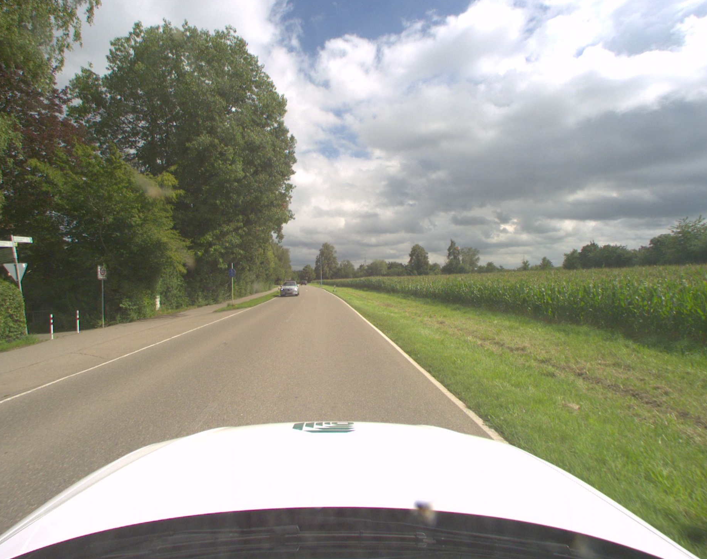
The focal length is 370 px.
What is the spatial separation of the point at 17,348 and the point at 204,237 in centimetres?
1673

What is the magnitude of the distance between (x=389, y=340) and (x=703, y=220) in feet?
352

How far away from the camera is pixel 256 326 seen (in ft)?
41.7

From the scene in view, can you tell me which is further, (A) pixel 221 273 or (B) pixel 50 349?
(A) pixel 221 273

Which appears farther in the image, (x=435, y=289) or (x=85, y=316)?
(x=435, y=289)

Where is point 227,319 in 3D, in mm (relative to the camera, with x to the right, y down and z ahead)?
(-5710, 1748, 16139)

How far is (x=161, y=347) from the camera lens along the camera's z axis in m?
8.92

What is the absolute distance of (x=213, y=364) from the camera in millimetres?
6782

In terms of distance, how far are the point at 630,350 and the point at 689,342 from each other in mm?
1250

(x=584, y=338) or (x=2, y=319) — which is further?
(x=2, y=319)

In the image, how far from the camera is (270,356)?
7.51 meters

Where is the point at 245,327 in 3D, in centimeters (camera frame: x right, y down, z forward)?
(-381, 163, 1264)

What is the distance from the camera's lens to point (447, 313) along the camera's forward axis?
1885 cm

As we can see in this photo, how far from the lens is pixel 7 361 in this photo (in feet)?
28.4

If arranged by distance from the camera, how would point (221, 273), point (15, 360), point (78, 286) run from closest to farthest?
point (15, 360), point (78, 286), point (221, 273)

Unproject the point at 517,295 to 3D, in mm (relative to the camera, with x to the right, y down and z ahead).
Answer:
(7250, 729, 17660)

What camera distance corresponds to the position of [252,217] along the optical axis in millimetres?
29396

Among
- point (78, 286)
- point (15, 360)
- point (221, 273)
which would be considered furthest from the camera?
point (221, 273)

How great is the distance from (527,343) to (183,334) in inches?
380

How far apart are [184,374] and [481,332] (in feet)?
29.1

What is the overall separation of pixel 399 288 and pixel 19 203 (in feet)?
107

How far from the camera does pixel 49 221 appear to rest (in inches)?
643

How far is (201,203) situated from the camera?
31839mm
